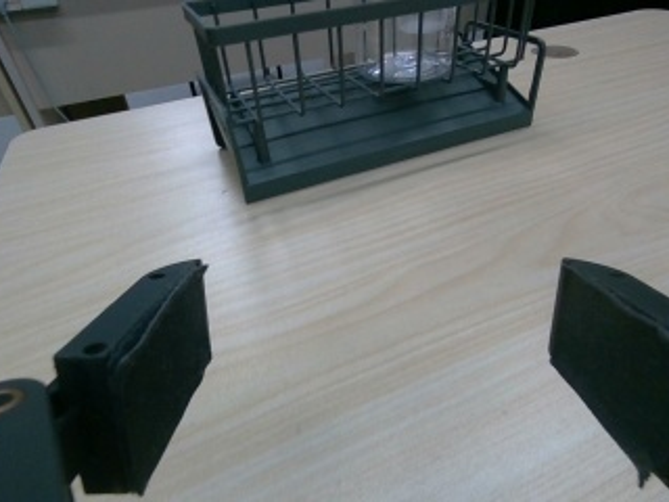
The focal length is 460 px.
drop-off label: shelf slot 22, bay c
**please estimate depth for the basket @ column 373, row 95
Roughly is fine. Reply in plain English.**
Roughly 305 mm from the viewpoint.

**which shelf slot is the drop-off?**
slot 22

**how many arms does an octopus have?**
an octopus has eight arms.

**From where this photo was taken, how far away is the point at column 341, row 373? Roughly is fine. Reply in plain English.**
Close to 181 mm.

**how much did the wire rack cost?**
i can't tell the rack's price from a photo.

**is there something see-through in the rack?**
yes, there's a clear container in it.

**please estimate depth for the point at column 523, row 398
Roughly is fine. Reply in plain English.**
Around 167 mm.

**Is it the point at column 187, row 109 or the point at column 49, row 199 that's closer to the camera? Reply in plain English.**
The point at column 49, row 199, it seems.

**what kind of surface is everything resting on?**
it's a pale tabletop with a wood-grain look.

